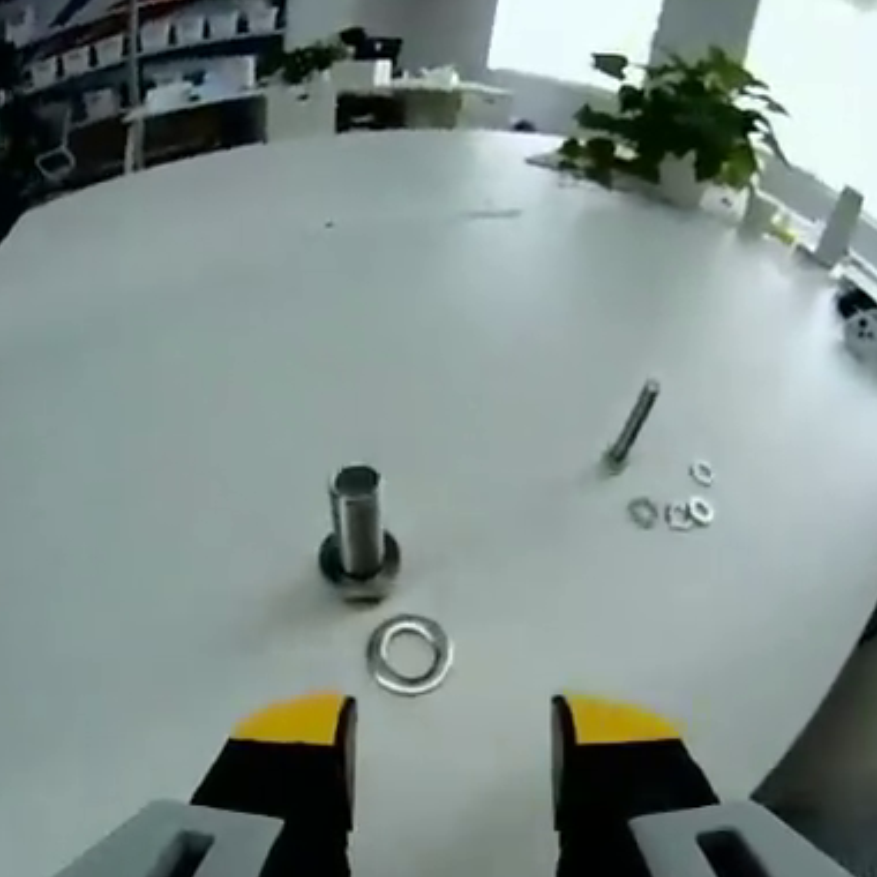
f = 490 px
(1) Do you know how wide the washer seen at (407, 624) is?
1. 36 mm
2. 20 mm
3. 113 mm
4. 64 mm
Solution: 1
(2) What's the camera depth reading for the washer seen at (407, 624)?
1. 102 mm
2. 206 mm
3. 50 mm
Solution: 2
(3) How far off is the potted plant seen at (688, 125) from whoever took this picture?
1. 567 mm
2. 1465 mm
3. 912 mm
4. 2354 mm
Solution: 1
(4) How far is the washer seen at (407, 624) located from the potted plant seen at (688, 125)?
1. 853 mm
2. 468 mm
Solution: 1
